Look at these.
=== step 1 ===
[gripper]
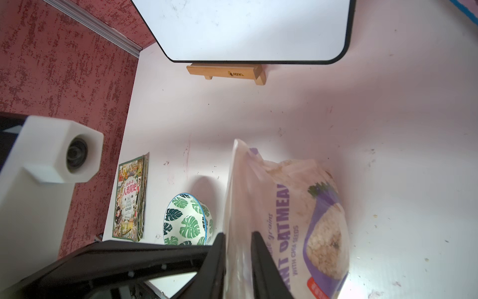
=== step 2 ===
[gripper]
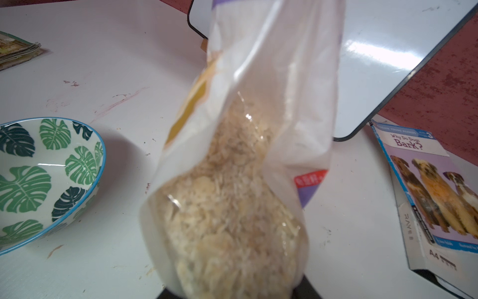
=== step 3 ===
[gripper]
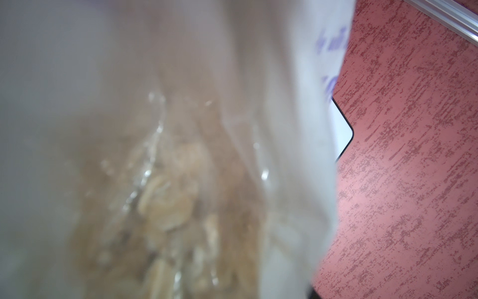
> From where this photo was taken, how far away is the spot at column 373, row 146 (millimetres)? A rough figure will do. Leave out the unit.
521
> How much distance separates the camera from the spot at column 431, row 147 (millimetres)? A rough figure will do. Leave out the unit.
489
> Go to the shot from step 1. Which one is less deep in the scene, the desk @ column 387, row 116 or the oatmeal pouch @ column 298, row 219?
oatmeal pouch
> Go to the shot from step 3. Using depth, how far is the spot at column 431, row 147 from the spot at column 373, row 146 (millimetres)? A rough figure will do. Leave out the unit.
145
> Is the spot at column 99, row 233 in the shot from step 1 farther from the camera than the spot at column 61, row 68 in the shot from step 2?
yes
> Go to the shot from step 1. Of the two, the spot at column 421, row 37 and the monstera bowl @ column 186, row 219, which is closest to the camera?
spot at column 421, row 37
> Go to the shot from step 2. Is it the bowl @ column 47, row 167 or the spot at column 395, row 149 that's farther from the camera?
spot at column 395, row 149
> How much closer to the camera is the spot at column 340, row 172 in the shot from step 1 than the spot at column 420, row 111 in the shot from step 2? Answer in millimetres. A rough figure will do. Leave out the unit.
188
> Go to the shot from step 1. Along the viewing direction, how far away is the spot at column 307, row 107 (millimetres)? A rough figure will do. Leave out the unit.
284
